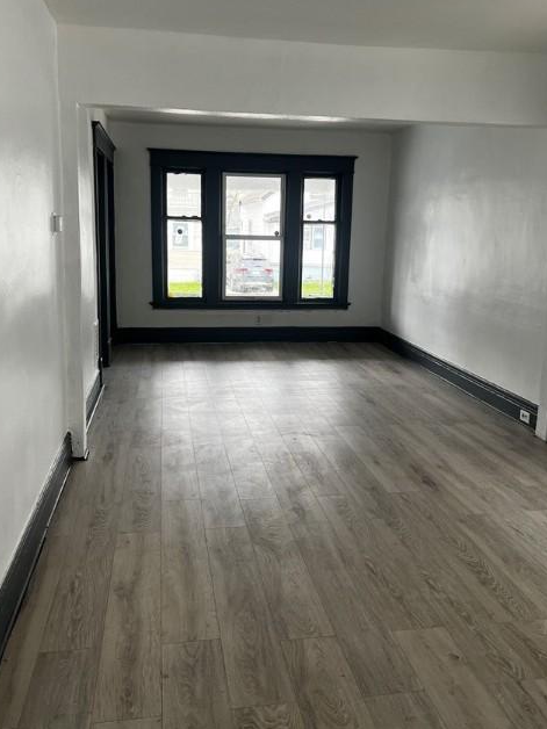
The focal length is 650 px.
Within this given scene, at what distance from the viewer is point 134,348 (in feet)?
24.8

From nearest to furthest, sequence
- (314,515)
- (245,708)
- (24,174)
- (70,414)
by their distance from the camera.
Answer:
(245,708) → (24,174) → (314,515) → (70,414)

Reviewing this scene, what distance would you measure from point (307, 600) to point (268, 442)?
187cm

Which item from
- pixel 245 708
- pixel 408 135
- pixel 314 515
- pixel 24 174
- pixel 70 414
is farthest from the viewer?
pixel 408 135

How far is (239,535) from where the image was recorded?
3.12 m

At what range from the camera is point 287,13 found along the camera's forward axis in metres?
3.26

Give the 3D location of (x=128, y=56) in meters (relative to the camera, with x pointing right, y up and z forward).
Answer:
(-0.82, 1.75, 3.66)

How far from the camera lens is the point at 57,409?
12.1 feet

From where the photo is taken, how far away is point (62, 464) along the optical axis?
3.66 metres

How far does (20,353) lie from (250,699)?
5.23ft

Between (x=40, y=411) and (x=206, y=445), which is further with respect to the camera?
(x=206, y=445)

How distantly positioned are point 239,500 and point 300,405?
6.41ft

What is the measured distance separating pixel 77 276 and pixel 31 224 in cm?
101

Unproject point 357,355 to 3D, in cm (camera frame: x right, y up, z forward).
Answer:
(96, 10, 753)

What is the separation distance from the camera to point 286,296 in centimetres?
822

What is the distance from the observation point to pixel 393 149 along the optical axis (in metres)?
7.95

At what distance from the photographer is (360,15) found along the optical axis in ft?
10.7

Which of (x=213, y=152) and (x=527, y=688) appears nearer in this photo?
(x=527, y=688)

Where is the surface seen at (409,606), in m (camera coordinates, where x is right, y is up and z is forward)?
(0.53, -0.94, 2.58)

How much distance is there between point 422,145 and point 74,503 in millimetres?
5379

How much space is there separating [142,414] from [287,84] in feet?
8.45

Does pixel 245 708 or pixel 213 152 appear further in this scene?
pixel 213 152

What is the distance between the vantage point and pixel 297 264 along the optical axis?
8.18 meters
